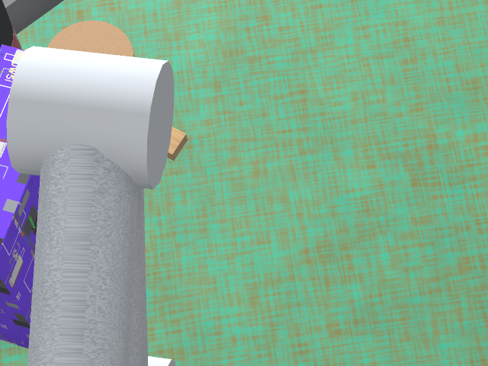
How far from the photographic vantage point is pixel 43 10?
1.337 m

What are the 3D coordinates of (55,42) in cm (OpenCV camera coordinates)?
(-17.9, -13.3, 132.4)

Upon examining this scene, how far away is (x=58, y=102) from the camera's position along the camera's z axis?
80.3 cm

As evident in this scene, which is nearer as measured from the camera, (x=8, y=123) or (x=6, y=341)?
(x=8, y=123)

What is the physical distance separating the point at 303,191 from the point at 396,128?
0.344 feet

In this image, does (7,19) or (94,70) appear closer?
(94,70)

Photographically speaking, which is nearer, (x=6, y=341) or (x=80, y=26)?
(x=6, y=341)

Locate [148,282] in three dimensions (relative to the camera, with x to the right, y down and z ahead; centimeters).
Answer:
(-8.3, 8.7, 121.9)

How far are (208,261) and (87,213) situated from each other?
435 millimetres

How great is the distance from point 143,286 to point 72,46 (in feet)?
1.531

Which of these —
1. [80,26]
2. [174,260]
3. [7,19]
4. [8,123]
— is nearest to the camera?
[8,123]

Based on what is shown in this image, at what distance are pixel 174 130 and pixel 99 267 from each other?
48.4cm

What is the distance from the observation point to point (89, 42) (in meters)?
1.321

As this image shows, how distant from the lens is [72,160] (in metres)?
0.804

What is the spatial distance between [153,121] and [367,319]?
0.441 m

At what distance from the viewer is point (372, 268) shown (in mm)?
1212

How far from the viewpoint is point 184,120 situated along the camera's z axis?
1285mm

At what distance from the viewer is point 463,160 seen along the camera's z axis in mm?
1250

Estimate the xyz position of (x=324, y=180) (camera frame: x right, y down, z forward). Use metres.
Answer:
(0.072, -0.002, 1.250)

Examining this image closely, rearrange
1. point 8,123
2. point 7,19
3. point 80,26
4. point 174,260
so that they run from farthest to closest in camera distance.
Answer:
point 80,26
point 174,260
point 7,19
point 8,123

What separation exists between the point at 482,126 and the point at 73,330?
58.9 centimetres

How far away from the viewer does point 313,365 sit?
117.8cm

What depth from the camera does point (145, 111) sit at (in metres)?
0.797
